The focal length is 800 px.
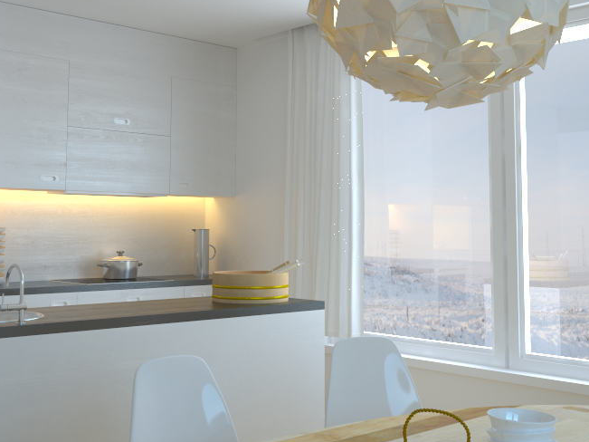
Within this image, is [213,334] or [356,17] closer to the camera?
[356,17]

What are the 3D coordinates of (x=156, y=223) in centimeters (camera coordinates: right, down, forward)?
(-105, 1, 611)

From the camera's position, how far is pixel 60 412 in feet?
9.91

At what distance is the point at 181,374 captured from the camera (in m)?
2.55

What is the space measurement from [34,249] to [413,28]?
4330mm

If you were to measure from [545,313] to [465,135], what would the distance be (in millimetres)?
1114

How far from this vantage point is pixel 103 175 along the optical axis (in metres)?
5.37

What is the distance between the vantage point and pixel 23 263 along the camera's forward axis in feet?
17.7

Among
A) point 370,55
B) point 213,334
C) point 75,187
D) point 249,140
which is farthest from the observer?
point 249,140

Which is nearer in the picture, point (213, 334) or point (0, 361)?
point (0, 361)

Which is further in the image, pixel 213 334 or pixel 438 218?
pixel 438 218

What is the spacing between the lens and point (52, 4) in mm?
4955

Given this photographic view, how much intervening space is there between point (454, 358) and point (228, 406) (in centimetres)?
168

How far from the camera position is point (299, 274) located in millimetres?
5453

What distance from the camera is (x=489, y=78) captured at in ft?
5.89

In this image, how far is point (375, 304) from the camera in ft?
17.1

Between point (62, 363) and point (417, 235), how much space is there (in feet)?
8.38

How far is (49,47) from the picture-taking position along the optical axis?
510 cm

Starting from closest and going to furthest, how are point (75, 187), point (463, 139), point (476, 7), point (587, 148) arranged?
1. point (476, 7)
2. point (587, 148)
3. point (463, 139)
4. point (75, 187)

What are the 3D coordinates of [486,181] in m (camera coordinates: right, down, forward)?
(1.10, -0.23, 4.59)

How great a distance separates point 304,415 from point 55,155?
7.97 ft

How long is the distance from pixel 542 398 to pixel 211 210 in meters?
3.05

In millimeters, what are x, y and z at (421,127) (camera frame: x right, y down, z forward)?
(786, -581, 4935)
